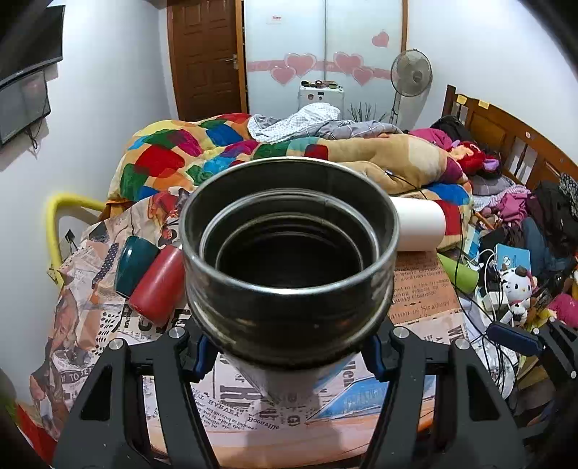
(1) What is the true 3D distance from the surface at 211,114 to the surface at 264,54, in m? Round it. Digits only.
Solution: 1.14
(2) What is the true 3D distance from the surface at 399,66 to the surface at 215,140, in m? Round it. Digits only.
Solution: 1.43
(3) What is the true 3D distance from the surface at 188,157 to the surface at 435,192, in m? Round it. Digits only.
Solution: 0.83
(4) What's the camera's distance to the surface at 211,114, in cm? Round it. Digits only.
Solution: 233
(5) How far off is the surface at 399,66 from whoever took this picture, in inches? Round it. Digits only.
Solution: 45
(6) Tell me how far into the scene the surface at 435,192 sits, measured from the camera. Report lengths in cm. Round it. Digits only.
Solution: 58
